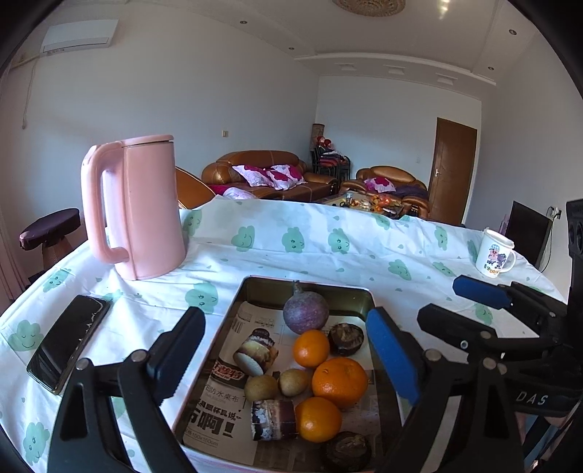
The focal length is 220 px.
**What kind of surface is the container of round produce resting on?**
A cloth-covered table

**Find the distance between the purple round fruit at pixel [305, 314] and the camera. [centimeters] Tell me briefly.**
It's roughly 21.5 cm from the lens.

**The pink kettle at pixel [137, 207] is how far from the camera? [centimeters] Tell me briefly.**
Maybe 26.2 cm.

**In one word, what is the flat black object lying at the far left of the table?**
Phone

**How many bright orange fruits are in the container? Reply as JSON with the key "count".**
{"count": 3}

**Is the spot at pixel [358, 248] nearer the camera than the point at pixel [370, 297], or is it the reverse? Tell me briefly.**
The point at pixel [370, 297] is closest.

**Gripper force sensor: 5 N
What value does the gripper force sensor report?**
5 N

